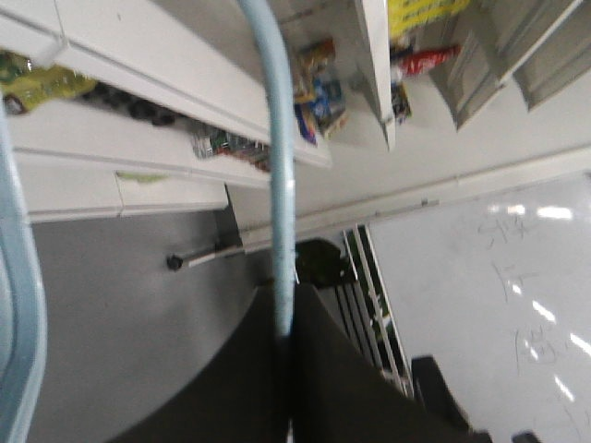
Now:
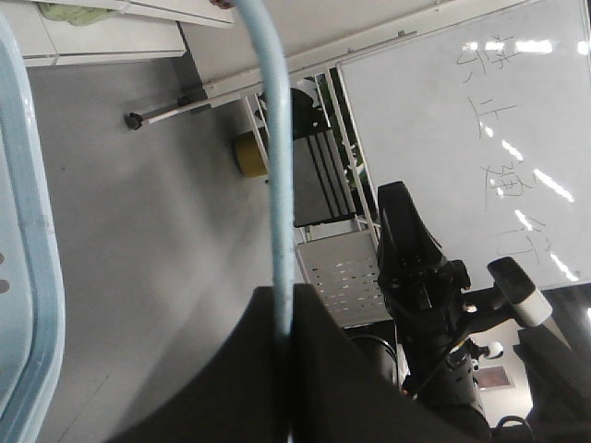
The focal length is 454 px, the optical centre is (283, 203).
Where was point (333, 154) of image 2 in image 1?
[360, 305]
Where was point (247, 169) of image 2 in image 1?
hidden
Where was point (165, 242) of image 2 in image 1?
hidden
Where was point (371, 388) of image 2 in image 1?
on the gripper
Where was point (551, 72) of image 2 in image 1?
[570, 244]
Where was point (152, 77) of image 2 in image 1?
[196, 225]
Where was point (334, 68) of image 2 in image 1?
[362, 226]
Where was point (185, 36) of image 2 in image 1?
[229, 193]
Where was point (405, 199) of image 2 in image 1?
[435, 378]
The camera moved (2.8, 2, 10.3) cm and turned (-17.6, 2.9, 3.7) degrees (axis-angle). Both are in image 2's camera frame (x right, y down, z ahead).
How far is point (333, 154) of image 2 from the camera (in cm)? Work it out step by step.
In image 1: (360, 305)
Lens distortion: small
Corrected for the turn = (360, 305) rotated by (17.6, -2.9, -3.7) degrees = (337, 159)
Shift in y = 159 − 154 = 5 px, too small to triangulate
Depth ≈ 190.9 cm
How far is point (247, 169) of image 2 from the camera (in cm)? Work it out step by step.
In image 1: hidden, so can't triangulate
Depth ≈ 277.8 cm
